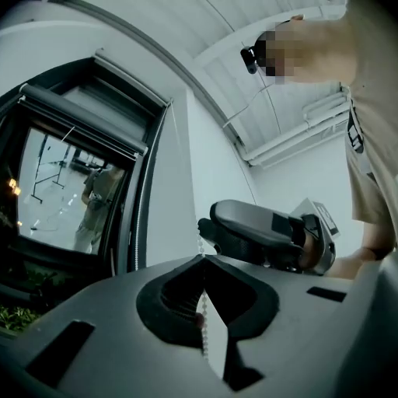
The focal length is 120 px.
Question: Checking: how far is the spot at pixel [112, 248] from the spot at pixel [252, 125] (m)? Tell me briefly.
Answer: Just about 2.013 m.

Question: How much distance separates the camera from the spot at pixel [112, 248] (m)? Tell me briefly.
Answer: About 0.455 m from the camera.

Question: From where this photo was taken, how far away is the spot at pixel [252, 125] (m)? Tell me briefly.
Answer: The spot at pixel [252, 125] sits about 1.446 m away.

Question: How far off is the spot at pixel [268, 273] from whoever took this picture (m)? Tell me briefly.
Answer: The camera is 0.062 m from the spot at pixel [268, 273].

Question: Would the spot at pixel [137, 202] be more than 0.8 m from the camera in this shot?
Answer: No.

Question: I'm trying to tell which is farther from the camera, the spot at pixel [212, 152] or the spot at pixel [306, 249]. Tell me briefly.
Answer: It would be the spot at pixel [212, 152].

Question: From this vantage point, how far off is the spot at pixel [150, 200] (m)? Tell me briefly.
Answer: About 0.444 m from the camera.

